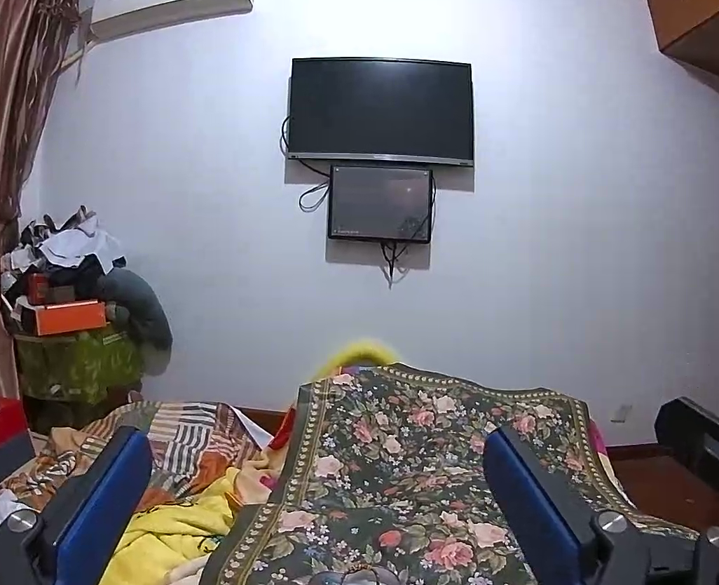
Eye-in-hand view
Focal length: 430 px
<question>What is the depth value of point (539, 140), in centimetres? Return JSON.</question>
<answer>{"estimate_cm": 162.4}</answer>
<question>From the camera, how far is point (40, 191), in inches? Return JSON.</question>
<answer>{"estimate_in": 67.7}</answer>
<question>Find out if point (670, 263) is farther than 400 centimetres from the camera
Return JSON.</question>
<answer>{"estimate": false}</answer>
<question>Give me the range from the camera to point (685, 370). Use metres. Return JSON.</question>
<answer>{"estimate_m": 1.705}</answer>
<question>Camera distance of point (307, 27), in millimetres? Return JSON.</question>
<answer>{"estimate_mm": 1607}</answer>
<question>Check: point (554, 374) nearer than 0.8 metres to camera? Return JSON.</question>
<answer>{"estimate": false}</answer>
